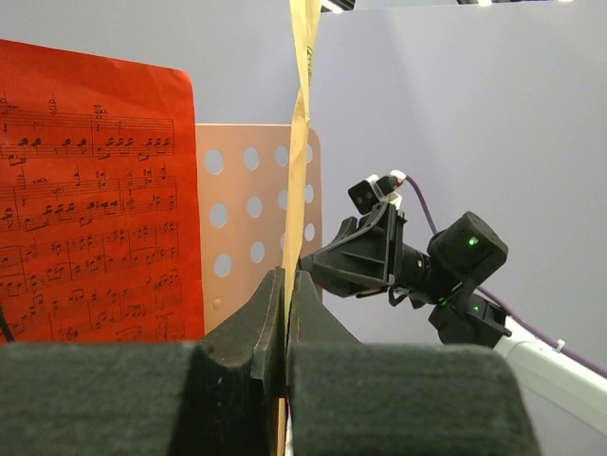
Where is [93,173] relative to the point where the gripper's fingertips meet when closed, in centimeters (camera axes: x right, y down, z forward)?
(-11.4, -5.2, 6.0)

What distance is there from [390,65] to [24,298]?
0.74 metres

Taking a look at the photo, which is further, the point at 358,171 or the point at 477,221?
the point at 358,171

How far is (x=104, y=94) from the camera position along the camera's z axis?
206mm

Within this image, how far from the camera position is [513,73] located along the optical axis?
0.65 meters

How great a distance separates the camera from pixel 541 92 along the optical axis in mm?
631

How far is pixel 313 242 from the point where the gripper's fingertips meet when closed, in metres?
0.28

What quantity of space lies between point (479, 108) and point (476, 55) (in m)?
0.10

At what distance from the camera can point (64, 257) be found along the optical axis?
0.20 meters

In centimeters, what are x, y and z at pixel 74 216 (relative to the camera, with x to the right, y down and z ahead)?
(-12.9, -0.9, 20.5)

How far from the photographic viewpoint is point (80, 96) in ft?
0.65

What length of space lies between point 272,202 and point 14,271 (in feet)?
0.70

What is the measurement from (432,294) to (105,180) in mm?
360

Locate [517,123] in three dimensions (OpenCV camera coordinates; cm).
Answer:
(37.5, -19.3, 65.6)

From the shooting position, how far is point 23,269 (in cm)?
18.9

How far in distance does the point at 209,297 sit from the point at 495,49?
2.170ft

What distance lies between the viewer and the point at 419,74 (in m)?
0.72

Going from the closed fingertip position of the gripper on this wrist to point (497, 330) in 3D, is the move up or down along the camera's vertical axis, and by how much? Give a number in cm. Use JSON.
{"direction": "down", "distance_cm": 9.0}

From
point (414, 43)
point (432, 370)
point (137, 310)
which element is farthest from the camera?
point (414, 43)

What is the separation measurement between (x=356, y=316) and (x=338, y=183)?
1.142 ft

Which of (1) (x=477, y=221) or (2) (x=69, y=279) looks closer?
(2) (x=69, y=279)

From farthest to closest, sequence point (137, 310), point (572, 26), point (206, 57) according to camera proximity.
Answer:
1. point (206, 57)
2. point (572, 26)
3. point (137, 310)

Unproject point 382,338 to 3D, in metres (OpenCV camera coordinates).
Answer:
(0.189, 0.264, 0.925)

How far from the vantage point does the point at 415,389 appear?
0.03m

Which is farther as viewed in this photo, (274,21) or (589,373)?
(274,21)

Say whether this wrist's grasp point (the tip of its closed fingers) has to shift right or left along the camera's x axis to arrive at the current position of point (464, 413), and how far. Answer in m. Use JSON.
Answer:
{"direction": "right", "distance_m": 0.020}

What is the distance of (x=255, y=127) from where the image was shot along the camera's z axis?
1.066 ft
